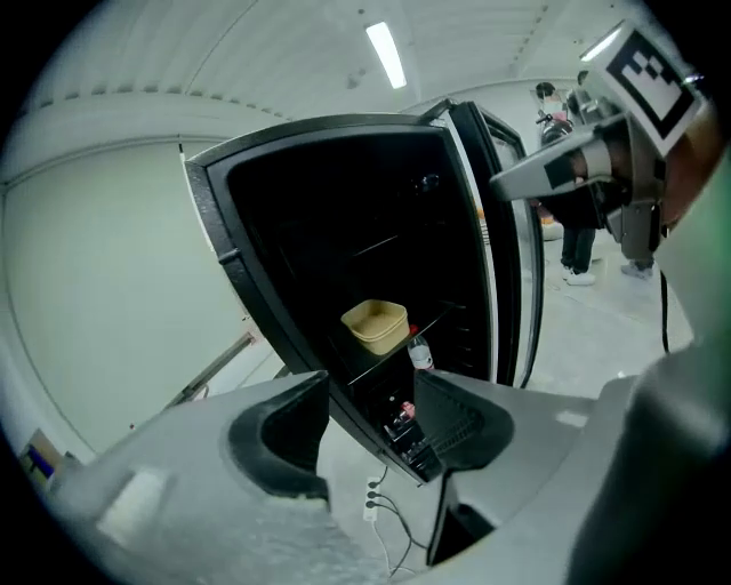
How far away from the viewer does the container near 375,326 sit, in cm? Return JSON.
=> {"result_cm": 42.9}
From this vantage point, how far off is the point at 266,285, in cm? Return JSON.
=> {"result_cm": 15.2}
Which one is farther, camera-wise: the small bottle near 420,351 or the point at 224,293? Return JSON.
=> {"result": "point at 224,293"}
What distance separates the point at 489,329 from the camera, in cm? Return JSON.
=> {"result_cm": 34.8}
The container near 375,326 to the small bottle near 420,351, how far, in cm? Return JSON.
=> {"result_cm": 17.7}
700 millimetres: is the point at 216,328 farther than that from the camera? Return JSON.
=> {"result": true}
